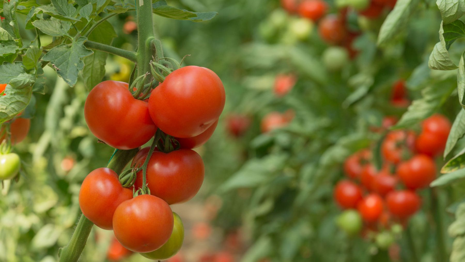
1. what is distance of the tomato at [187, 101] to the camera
Relative to the camera, the tomato at [187, 101] sits at a depth of 661 mm.
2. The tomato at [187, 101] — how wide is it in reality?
The true width of the tomato at [187, 101] is 73 mm.
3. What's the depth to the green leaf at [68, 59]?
As far as I can tell, the green leaf at [68, 59] is 647 mm from the camera.
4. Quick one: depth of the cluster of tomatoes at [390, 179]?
The camera depth at the cluster of tomatoes at [390, 179] is 1316 mm.
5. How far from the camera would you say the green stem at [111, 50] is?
The distance between the lens and the green stem at [111, 50] is 690 mm.
